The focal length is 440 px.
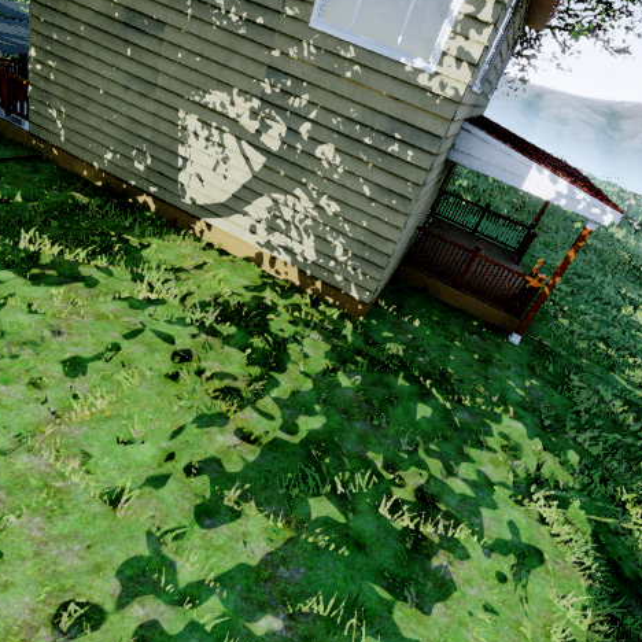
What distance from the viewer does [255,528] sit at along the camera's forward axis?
434 centimetres

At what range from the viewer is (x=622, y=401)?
28.5 ft

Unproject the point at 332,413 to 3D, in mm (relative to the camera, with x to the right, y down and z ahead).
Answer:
(161, 1194, 5880)

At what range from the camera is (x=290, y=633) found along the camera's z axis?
376 centimetres

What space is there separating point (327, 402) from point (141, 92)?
640cm

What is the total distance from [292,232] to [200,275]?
5.76 ft

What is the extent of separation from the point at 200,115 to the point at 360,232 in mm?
3465

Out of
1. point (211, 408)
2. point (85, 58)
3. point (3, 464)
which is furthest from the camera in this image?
point (85, 58)

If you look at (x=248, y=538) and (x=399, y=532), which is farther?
(x=399, y=532)

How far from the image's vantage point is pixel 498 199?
67.4 feet

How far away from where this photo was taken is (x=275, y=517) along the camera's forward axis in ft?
14.7

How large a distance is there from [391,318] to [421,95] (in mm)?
3970

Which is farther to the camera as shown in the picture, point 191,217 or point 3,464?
point 191,217

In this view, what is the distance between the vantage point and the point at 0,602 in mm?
3338

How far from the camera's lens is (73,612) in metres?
3.43

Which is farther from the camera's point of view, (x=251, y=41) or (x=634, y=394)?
(x=634, y=394)

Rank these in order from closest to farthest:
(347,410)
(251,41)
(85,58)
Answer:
(347,410) → (251,41) → (85,58)

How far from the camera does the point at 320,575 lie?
165 inches

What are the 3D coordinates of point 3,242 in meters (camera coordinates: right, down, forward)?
(-4.53, -1.15, 6.31)

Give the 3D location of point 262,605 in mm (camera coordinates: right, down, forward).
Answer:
(-476, 2337, 3849)

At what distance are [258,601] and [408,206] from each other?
213 inches

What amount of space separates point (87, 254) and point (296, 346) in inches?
143

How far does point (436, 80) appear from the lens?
5.88 m
